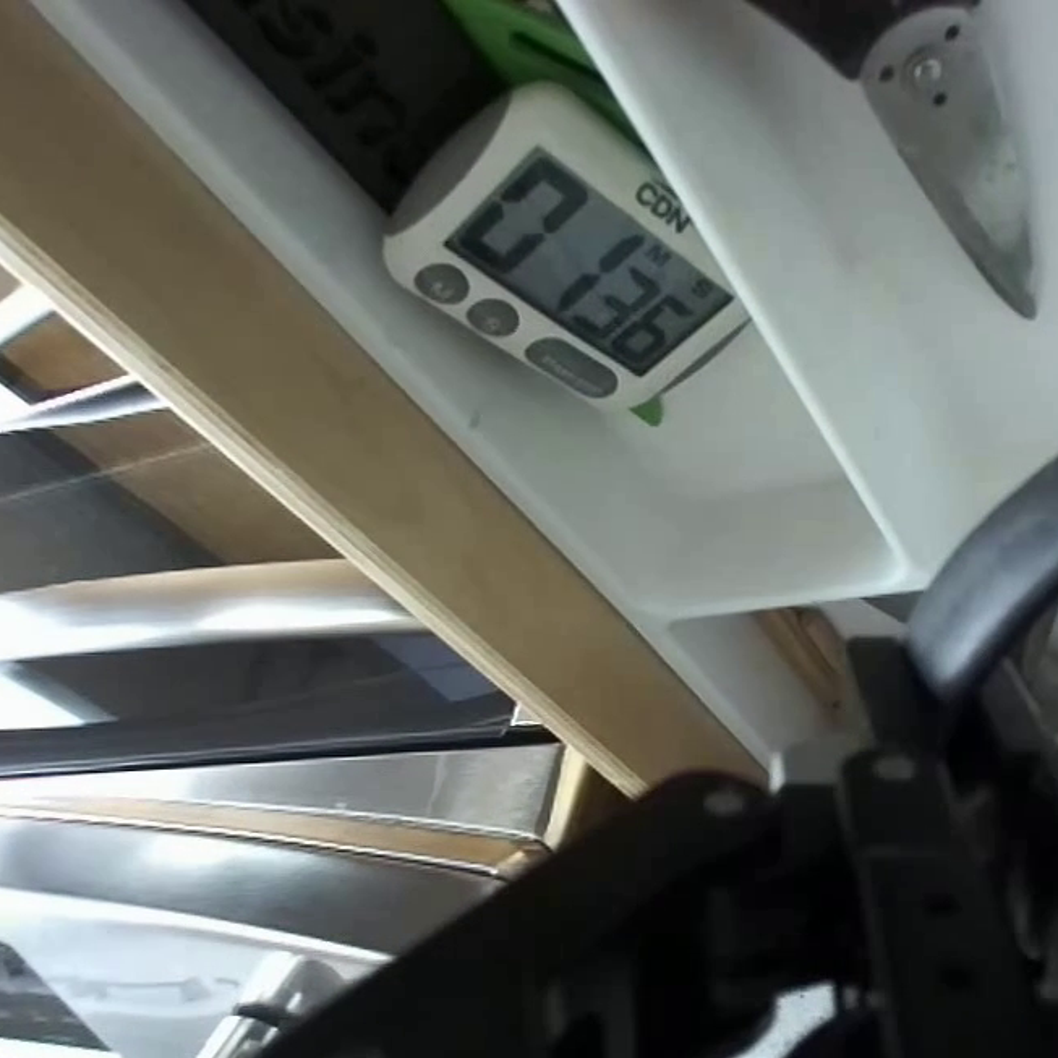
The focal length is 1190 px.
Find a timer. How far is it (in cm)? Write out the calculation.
Position in the image: (541, 232)
Opposite edges: (439, 150), (700, 363)
Size in pixels = √((700 - 439)² + (363 - 150)²) = 337 px
Actual size ≈ 8.5 cm
Depth = focal length · actual size / size in pixels = 1190 · 8.5 / 337 = 30.0 cm
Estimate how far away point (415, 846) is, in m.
0.405
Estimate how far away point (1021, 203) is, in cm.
25.2
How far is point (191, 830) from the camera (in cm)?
43.7
